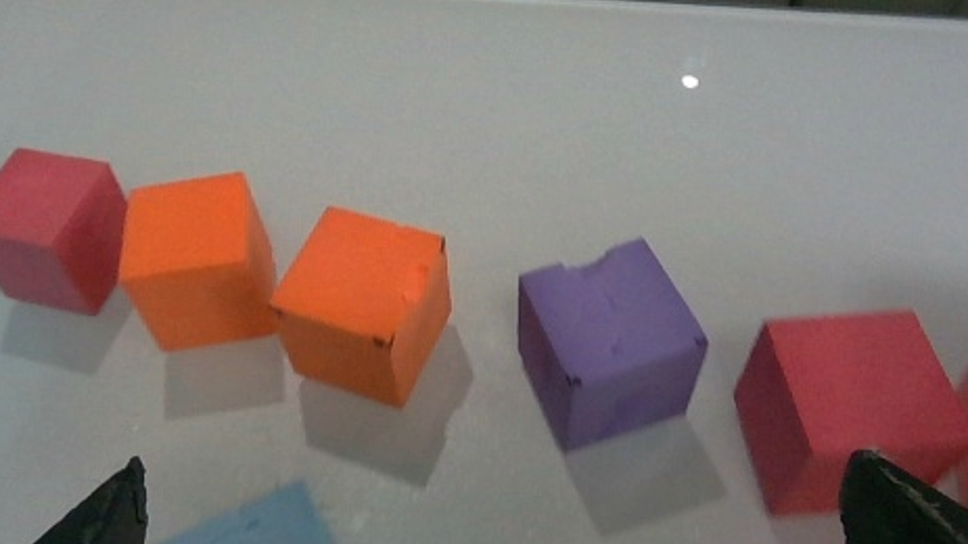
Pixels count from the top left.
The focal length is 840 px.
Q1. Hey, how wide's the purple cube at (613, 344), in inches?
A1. 3.1 inches

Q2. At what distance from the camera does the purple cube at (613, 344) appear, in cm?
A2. 33.7 centimeters

